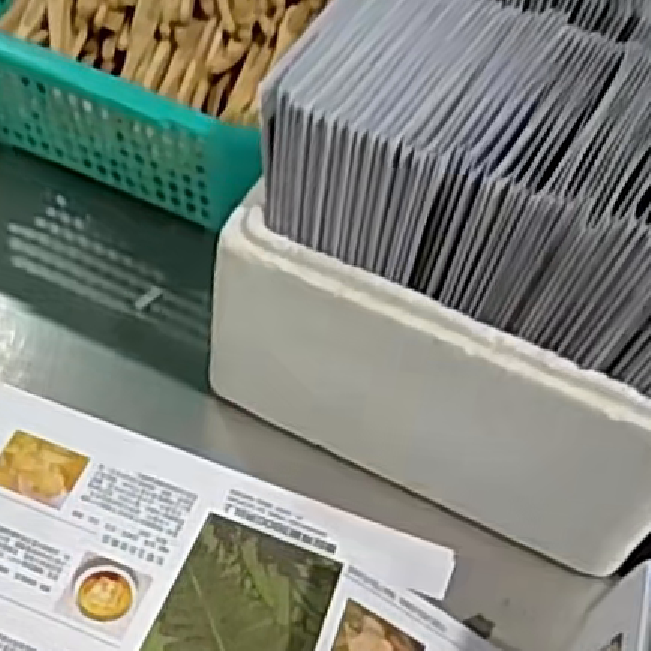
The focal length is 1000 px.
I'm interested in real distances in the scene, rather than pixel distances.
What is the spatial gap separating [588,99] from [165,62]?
294 mm

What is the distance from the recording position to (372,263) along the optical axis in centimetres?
46.6

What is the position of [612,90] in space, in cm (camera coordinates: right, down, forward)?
(11.5, -9.3, 46.6)

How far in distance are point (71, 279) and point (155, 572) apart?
0.747ft

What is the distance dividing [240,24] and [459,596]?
388 millimetres

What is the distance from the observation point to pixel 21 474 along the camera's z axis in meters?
0.470

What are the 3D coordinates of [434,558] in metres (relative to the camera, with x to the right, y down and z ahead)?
(0.050, 0.108, 0.466)

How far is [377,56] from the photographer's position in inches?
18.10

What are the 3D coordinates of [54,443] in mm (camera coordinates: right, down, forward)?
(-134, 58, 485)

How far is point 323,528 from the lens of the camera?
473 mm

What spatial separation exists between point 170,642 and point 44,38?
42.0cm

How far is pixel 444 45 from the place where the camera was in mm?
470

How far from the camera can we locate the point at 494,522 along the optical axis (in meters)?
0.508

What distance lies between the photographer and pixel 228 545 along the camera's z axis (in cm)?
45.8

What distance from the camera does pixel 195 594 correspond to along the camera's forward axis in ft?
1.434

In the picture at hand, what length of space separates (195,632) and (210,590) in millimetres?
22

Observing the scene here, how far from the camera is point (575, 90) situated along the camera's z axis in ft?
1.525
